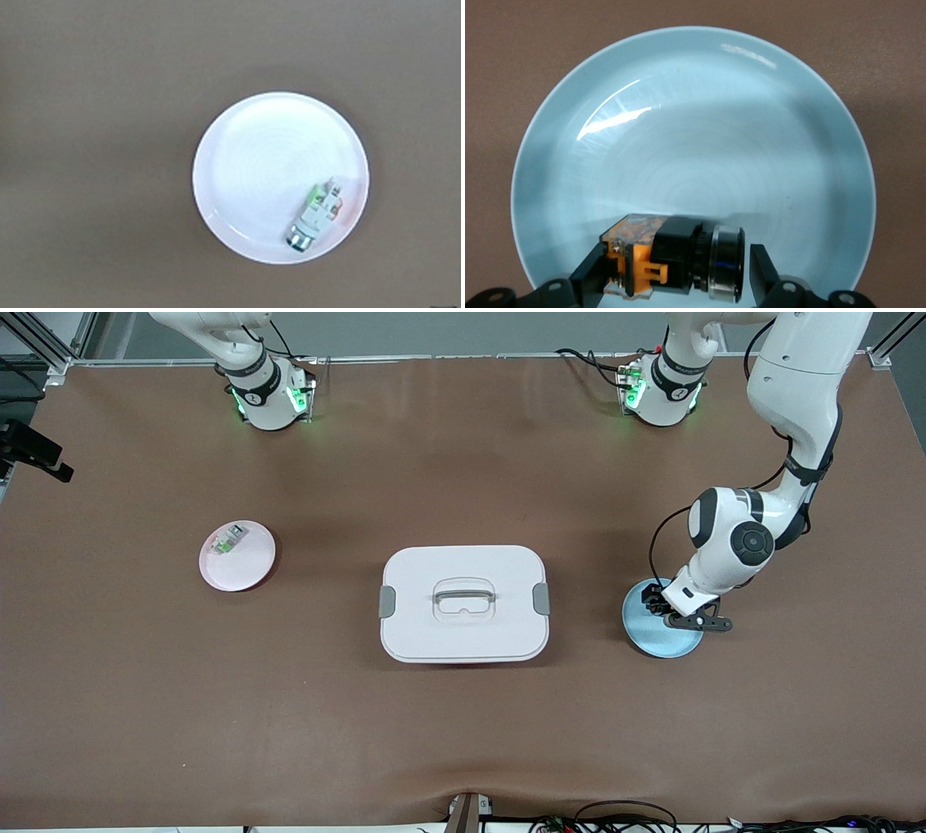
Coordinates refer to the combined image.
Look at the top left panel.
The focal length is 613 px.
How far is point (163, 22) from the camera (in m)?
0.64
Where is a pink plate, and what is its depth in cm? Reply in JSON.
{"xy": [256, 167], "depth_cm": 64.8}
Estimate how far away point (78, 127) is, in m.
0.65
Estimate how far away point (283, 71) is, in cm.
64.1
